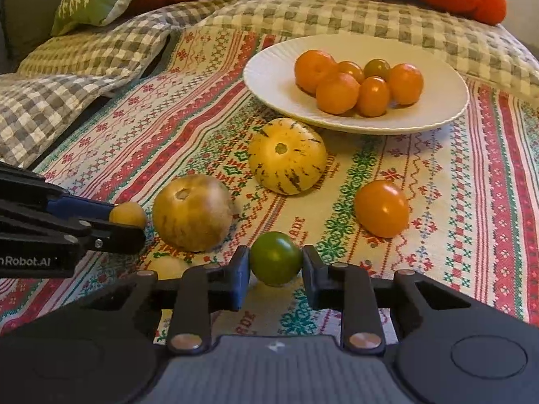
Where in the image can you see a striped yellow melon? 288,155
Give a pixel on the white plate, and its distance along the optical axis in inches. 436,117, 8 inches
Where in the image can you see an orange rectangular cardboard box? I don't see the orange rectangular cardboard box anywhere in the frame.
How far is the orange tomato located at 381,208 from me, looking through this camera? Estimated at 7 inches.
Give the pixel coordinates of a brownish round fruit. 193,212
